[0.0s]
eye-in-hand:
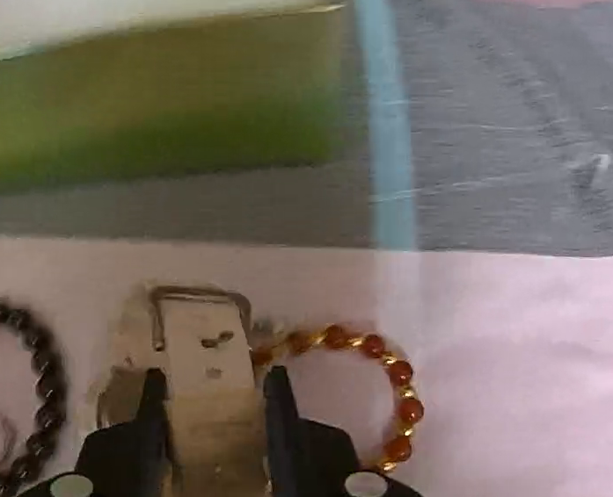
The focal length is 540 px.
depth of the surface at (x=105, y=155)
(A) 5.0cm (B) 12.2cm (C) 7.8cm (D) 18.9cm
D
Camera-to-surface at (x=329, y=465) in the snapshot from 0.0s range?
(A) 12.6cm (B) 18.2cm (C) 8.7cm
C
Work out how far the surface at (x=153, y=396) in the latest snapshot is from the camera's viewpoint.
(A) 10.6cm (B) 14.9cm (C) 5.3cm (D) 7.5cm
A
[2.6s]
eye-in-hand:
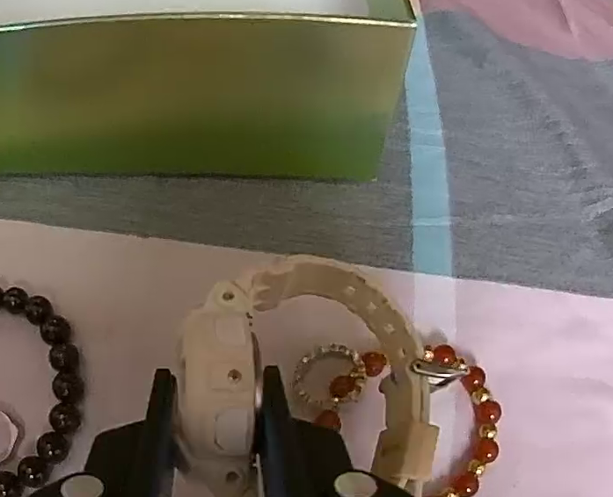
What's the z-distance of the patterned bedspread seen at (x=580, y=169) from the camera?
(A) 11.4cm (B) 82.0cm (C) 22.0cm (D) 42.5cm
C
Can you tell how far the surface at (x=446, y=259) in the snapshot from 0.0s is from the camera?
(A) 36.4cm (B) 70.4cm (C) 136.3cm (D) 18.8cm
D
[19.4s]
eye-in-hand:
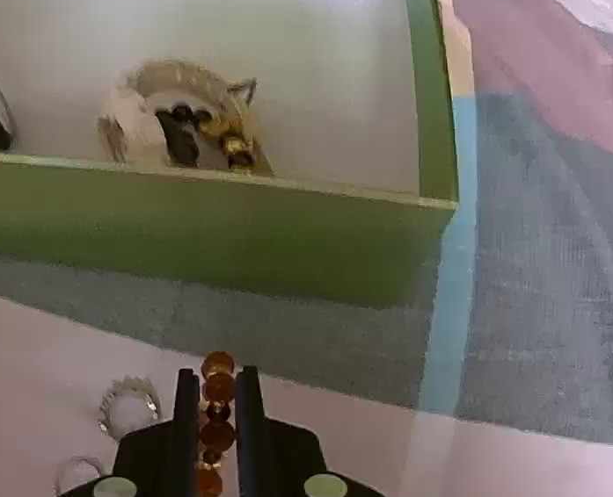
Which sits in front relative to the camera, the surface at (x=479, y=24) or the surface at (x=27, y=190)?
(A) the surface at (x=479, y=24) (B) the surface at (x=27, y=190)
B
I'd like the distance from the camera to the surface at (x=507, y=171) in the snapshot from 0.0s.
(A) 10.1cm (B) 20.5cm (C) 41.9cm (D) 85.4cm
B
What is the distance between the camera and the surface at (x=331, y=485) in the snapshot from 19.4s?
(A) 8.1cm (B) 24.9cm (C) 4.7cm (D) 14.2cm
A
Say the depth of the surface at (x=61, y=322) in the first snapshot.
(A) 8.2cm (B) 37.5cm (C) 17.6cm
C
